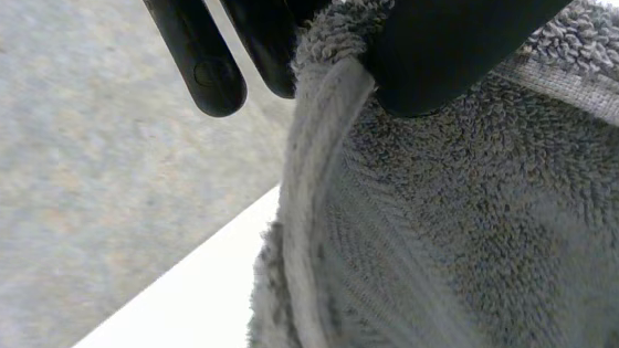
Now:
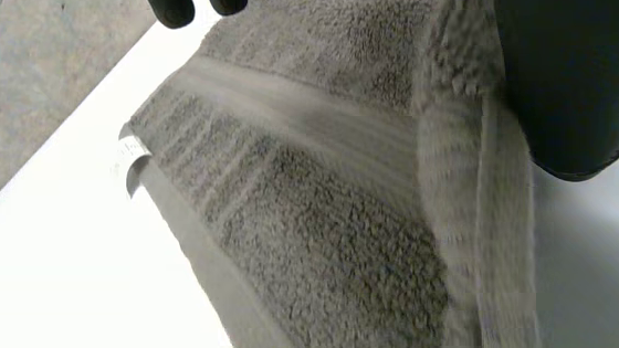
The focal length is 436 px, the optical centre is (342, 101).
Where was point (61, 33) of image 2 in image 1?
[140, 228]
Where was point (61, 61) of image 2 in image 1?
[130, 254]
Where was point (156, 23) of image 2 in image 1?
[224, 229]
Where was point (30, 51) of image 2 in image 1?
[108, 241]
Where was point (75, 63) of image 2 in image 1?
[142, 257]
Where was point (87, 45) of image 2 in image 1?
[158, 242]
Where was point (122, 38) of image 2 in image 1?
[190, 238]
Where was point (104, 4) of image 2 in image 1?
[185, 206]
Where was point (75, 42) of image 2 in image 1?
[149, 237]
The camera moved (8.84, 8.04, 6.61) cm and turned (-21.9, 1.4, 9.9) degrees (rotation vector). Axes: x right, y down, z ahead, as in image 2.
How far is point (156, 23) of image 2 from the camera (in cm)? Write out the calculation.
Match in image 1: (224, 229)
Lens distortion: small
With the camera's turn undone = (224, 229) rotated by (21.9, -1.4, -9.9) degrees = (227, 78)
Disparity in x = 227 - 156 = 71 px
Pixels from centre = 227 - 342 = -115 px
Depth = (focal length * move right - pixels from centre * move ahead) / disparity = (436 * 8.84 - (-115) * 6.61) / 71 = (3854.24 - (-760.15)) / 71 = 4614.39 / 71 = 65.0 cm
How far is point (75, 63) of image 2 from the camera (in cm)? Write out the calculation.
Match in image 1: (142, 257)
Lens distortion: small
With the camera's turn undone = (142, 257) rotated by (21.9, -1.4, -9.9) degrees = (158, 116)
Disparity in x = 158 - 75 = 83 px
Pixels from centre = 158 - 342 = -184 px
Depth = (focal length * move right - pixels from centre * move ahead) / disparity = (436 * 8.84 - (-184) * 6.61) / 83 = (3854.24 - (-1216.24)) / 83 = 5070.48 / 83 = 61.1 cm
